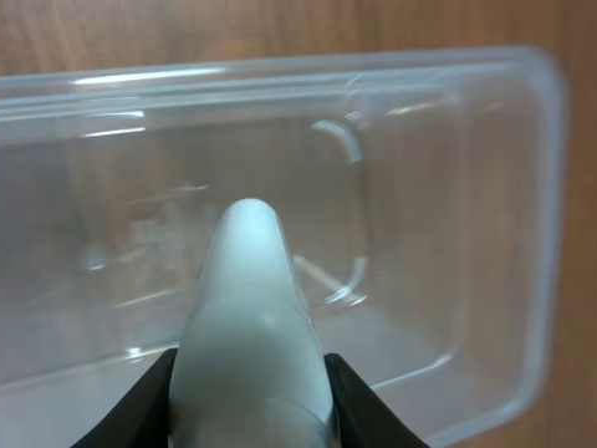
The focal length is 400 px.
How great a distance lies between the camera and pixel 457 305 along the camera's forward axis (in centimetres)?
28.0

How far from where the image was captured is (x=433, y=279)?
0.268 m

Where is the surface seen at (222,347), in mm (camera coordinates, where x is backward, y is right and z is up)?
(-76, -15, -24)

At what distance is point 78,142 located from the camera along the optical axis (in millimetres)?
172

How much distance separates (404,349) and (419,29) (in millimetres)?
194

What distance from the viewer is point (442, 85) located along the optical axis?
241 millimetres

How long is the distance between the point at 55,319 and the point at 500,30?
0.960ft

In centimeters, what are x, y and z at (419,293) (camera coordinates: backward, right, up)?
(-26.6, 7.7, -4.4)

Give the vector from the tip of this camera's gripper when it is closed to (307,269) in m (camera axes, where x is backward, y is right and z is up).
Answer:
(-0.135, 0.014, 0.009)

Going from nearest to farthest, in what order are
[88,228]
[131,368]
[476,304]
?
[88,228]
[131,368]
[476,304]

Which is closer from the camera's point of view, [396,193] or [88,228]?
[88,228]

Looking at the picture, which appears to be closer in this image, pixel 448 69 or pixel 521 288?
pixel 448 69

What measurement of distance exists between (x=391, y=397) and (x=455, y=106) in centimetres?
19.0

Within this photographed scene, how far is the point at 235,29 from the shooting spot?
189 millimetres

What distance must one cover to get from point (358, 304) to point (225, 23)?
0.562ft

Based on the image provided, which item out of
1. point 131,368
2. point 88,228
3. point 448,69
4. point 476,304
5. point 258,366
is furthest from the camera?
point 476,304

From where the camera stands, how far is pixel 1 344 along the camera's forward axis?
17.4 centimetres

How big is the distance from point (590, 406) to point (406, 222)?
0.265 metres

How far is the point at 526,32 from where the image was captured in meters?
0.257

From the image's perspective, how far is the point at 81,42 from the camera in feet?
0.540

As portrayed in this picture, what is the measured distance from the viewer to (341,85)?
0.216 meters

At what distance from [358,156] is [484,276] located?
13.0 centimetres

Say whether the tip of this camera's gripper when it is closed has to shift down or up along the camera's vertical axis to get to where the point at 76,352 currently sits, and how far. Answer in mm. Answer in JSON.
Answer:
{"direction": "down", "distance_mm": 29}

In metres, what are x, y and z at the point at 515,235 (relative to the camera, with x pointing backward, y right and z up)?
(-0.288, 0.147, -0.008)

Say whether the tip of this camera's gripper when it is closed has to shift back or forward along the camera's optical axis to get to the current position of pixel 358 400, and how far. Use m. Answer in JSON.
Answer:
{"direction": "back", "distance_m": 0.025}

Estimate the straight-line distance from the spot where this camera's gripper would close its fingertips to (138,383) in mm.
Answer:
31

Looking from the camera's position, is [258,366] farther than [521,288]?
No
